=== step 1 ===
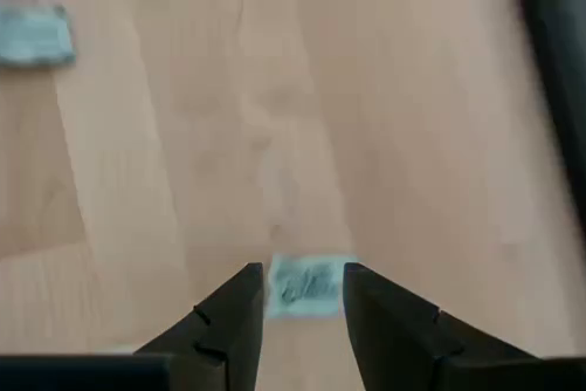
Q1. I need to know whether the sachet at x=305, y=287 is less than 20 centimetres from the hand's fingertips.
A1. Yes

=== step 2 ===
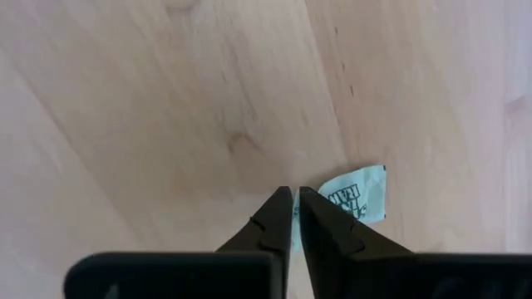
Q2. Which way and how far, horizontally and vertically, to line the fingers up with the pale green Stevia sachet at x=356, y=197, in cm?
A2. 2.8 centimetres to the right; 0.6 centimetres down

